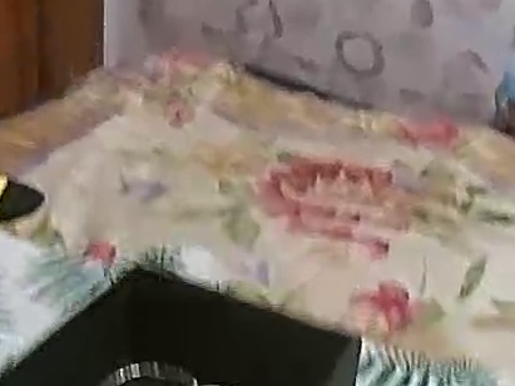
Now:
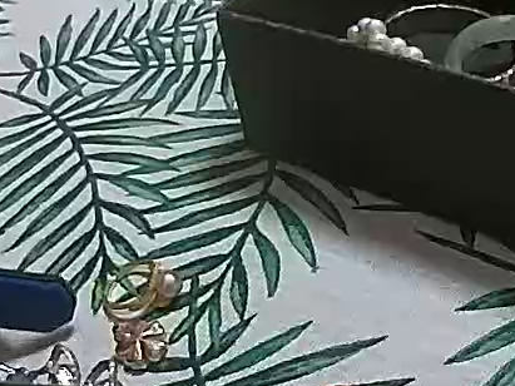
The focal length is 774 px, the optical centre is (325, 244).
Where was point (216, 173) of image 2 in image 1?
out of view
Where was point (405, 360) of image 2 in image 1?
out of view
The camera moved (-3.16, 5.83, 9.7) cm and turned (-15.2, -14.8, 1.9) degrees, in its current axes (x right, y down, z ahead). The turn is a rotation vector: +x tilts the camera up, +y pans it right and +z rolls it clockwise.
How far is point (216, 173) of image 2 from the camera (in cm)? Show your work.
In image 1: out of view, so can't triangulate
Depth by eye ≈ 26.6 cm
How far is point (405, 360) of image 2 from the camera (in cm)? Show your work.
In image 1: out of view, so can't triangulate
Depth by eye ≈ 20.6 cm
